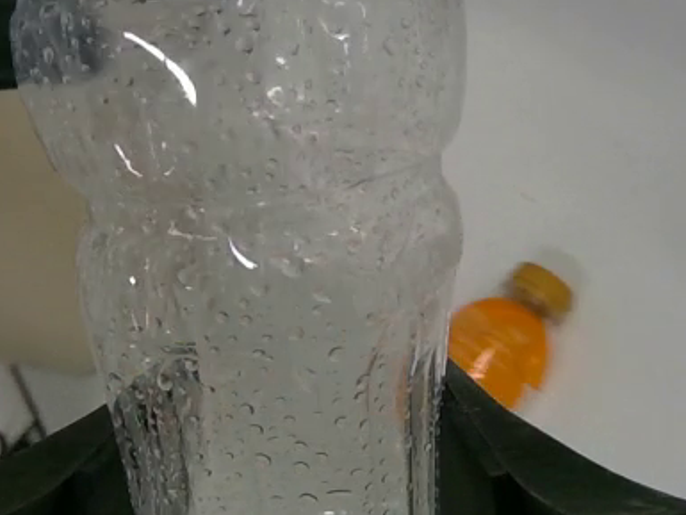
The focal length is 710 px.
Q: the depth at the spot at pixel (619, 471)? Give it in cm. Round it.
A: 38
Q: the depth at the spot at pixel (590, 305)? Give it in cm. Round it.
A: 42
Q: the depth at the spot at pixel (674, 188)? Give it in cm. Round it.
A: 42
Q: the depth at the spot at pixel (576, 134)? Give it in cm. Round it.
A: 47
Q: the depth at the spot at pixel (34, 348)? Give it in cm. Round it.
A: 53
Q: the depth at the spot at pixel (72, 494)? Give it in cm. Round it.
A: 8
